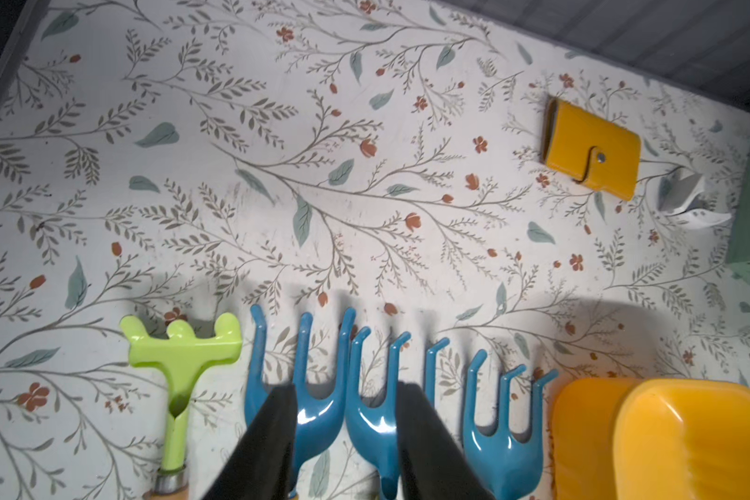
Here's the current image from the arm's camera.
**Question:** What is the lateral distance, with direction, from the gripper tips to the blue rake heads located at [373, 422]? Answer in a sentence.
**Answer:** For the fingers to line up with the blue rake heads located at [373, 422], the hand should shift 2.4 centimeters to the right.

**Question:** Along the approach direction, how far must the gripper still advance to reach the blue rake heads located at [373, 422]? Answer in a sentence.
**Answer:** Ignoring sideways offset, the blue rake heads located at [373, 422] are ahead of the fingertips along the tool axis by 8.4 centimeters.

